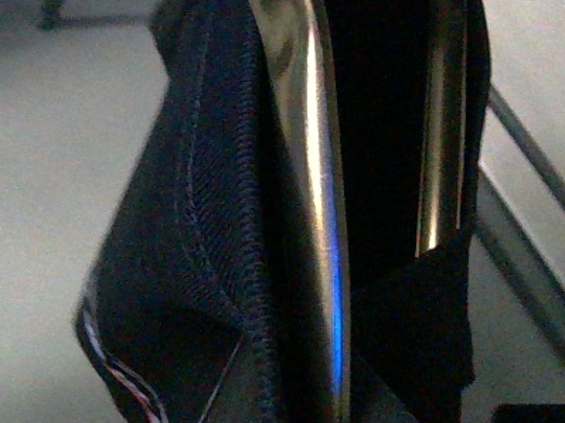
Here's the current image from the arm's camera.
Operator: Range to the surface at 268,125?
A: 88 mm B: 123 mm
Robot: A
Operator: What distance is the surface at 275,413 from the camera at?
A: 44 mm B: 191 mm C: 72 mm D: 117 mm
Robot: C
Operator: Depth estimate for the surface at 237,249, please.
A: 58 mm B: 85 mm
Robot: B
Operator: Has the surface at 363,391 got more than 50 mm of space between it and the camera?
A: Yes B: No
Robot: A
